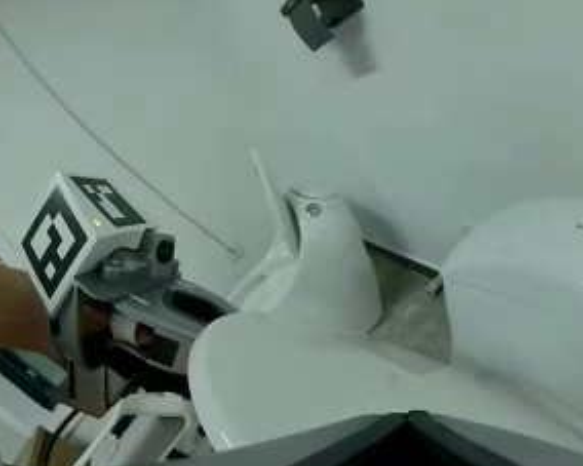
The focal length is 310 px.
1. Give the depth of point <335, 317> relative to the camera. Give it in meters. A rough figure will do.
1.12 meters.
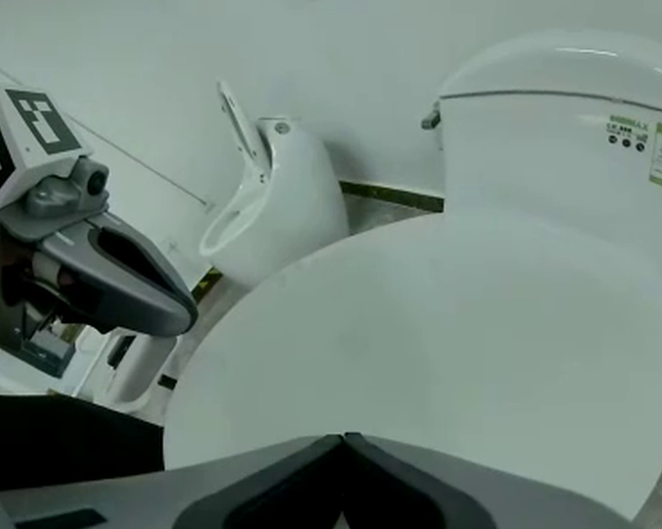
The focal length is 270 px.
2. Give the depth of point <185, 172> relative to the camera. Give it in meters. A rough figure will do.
1.46 meters.
